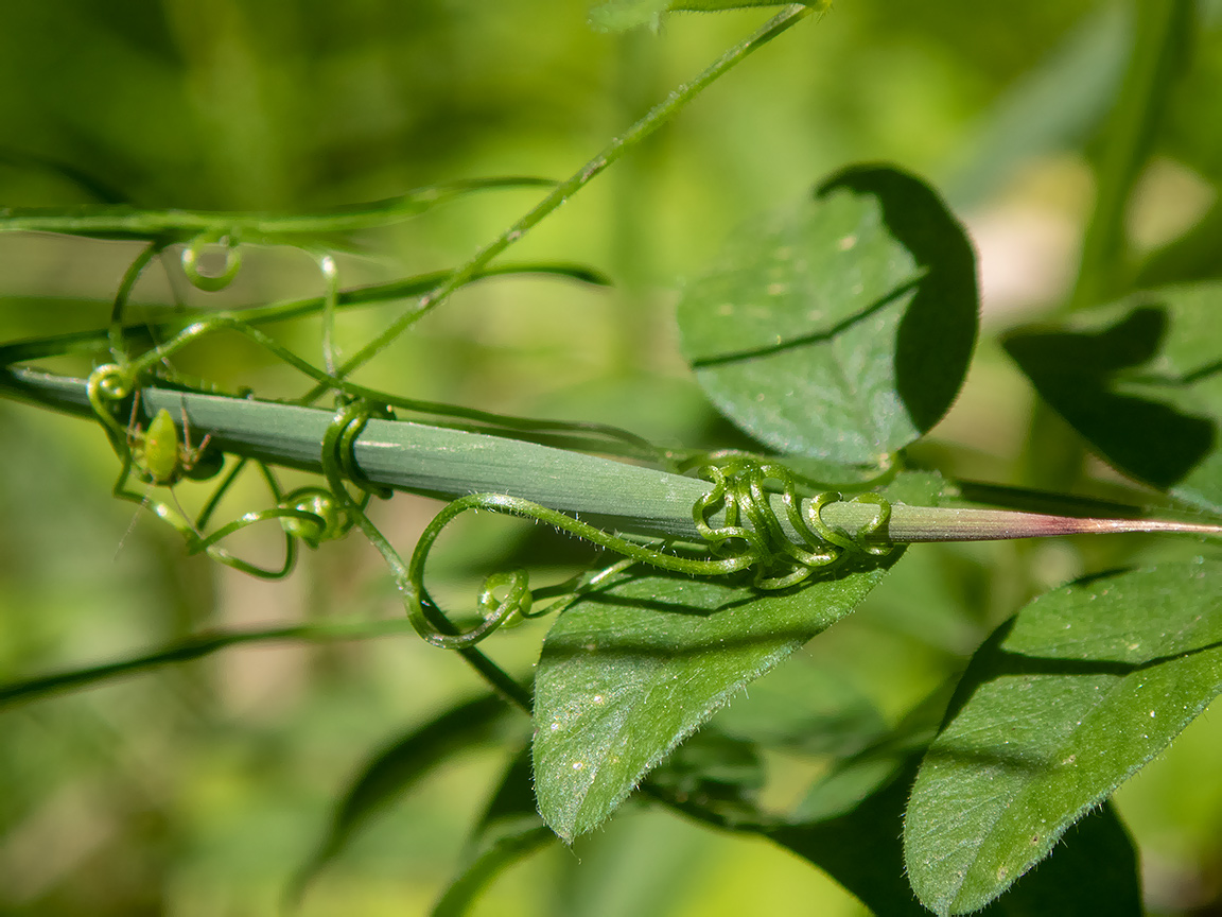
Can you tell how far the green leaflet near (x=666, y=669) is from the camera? 6.9 cm
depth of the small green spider 7.7 cm
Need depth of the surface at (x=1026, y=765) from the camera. 6.8 cm
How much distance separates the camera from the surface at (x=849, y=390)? 8.3 cm
